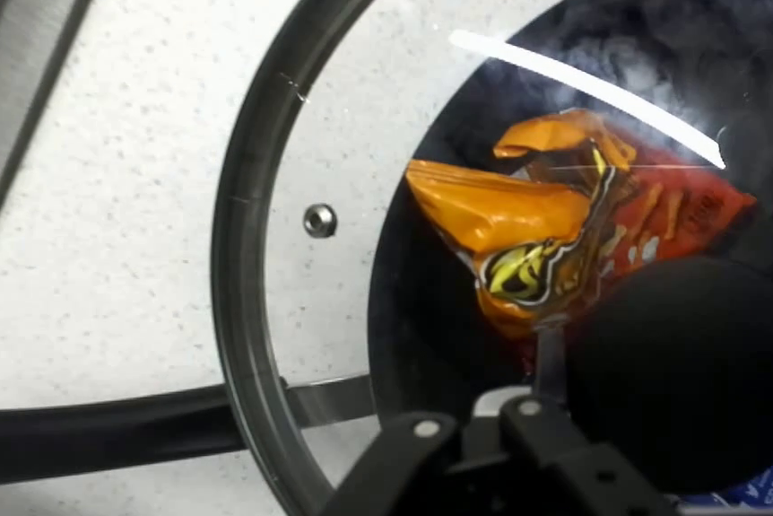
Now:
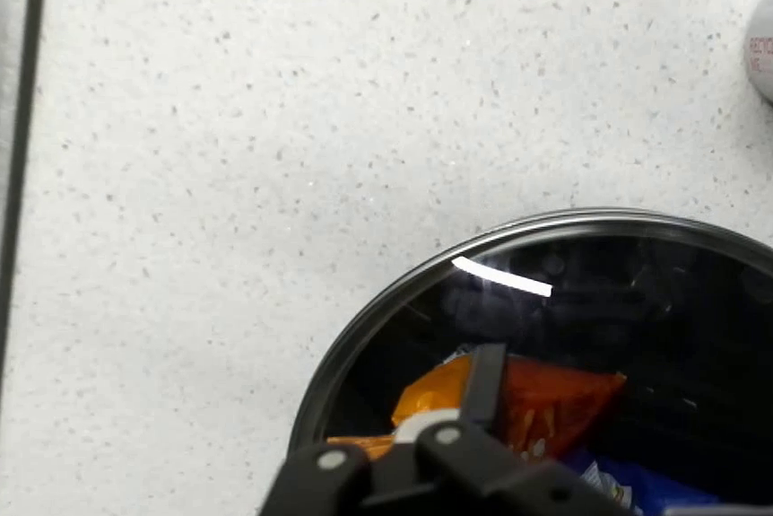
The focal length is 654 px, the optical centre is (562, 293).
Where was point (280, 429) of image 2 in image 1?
[362, 210]
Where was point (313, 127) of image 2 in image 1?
out of view
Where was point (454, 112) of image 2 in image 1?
out of view
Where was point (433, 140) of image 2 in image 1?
out of view
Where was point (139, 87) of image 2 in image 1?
out of view
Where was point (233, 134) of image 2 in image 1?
out of view
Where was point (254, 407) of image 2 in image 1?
[340, 175]
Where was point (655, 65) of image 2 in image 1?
out of view
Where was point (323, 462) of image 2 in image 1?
on the gripper
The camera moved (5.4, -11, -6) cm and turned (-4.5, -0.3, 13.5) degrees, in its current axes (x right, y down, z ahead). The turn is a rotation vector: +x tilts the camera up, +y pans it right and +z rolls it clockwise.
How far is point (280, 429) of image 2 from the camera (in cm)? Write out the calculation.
Match in image 1: (362, 210)
Lens distortion: small
Without the rotation = (362, 210) rotated by (4.5, 0.3, -13.5) degrees = (344, 207)
Disparity in y = 207 - 429 = -222 px
Pixels from centre = 207 - 293 = -86 px
Depth = (focal length · move down - pixels from centre · move ahead) / disparity = (654 · (-11) - (-86) · (-6)) / (-222) = (-7194 - 516) / (-222) = -7710 / (-222) = 34.7 cm
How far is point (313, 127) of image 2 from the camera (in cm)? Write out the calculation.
Match in image 1: out of view, so can't triangulate
Depth by eye ≈ 29.3 cm
